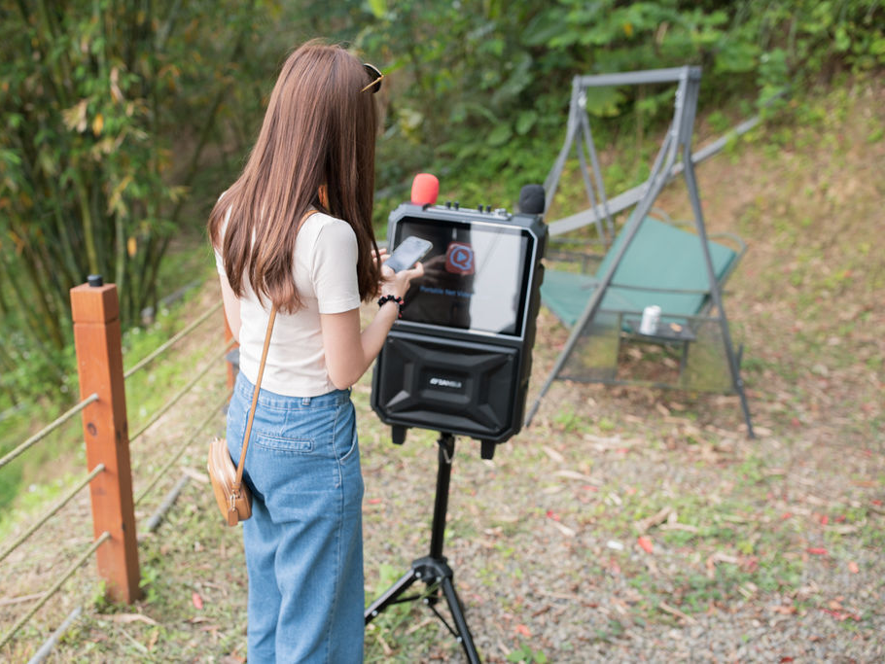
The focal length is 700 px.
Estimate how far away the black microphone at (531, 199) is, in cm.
195.5
